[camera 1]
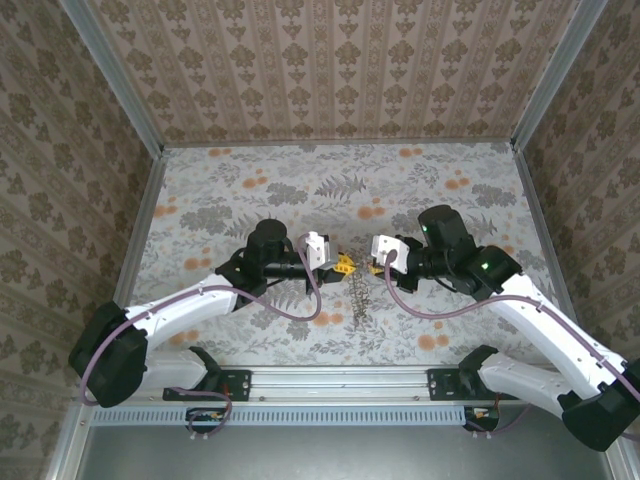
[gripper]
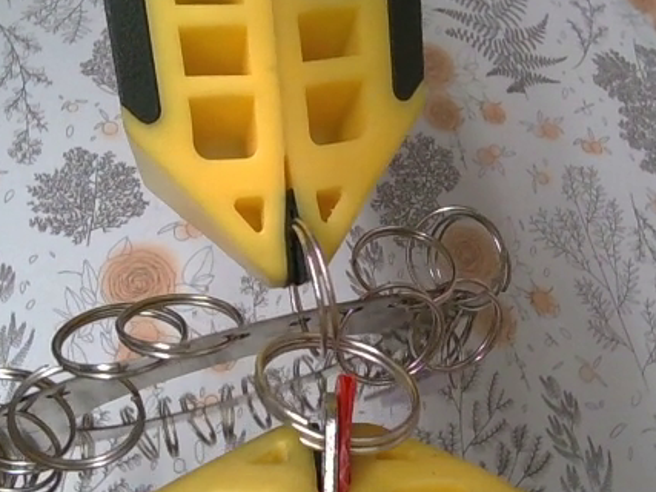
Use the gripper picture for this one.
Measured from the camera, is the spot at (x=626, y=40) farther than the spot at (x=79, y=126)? Yes.
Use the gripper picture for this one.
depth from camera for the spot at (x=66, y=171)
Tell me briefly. Depth: 335 millimetres.
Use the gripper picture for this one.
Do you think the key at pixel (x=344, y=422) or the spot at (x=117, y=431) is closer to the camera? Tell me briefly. the key at pixel (x=344, y=422)
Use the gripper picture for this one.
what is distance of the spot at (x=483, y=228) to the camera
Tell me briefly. Roughly 384 millimetres from the viewpoint.
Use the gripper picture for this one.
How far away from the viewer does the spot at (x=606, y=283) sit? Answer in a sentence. I'd estimate 389 millimetres.
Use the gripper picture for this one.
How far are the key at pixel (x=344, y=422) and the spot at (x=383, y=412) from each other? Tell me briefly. About 253 millimetres apart.
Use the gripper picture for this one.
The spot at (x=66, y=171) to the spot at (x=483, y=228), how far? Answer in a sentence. I get 253 millimetres.
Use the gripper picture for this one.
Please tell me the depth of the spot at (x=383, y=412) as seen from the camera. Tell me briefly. Approximately 322 millimetres.
